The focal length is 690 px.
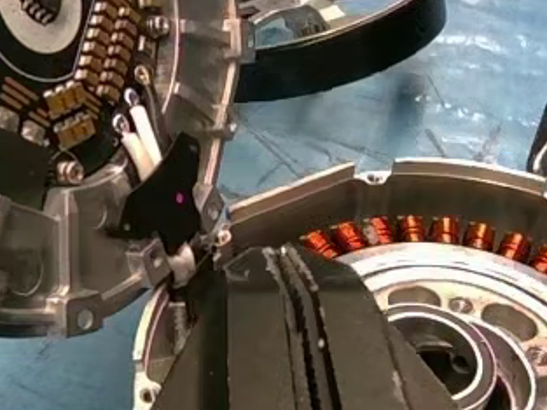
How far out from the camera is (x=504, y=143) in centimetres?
20.6

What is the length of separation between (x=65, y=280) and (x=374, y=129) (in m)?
0.135

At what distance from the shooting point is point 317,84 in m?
0.194

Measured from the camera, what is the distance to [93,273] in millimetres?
99

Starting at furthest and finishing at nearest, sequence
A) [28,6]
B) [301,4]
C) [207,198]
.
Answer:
[301,4] > [207,198] > [28,6]

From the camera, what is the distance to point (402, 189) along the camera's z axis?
13.9cm

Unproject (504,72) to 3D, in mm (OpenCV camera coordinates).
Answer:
(78, -45, 241)

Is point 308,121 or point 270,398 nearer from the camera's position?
point 270,398

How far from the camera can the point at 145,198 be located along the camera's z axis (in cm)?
10.6

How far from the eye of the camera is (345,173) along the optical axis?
0.136 meters

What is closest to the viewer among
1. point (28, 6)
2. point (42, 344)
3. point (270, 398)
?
point (270, 398)

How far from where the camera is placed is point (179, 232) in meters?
0.113

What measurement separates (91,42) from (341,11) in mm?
112

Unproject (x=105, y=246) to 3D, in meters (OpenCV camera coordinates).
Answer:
(-0.025, 0.006, 0.102)

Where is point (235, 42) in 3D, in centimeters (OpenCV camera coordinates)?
(-0.7, -3.0, 12.9)

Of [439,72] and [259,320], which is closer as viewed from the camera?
[259,320]

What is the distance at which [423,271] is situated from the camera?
12.3cm

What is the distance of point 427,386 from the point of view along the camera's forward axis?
0.071 meters

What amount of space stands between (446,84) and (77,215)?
166 mm

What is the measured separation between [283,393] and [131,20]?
7.0cm

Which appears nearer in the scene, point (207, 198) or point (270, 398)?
point (270, 398)
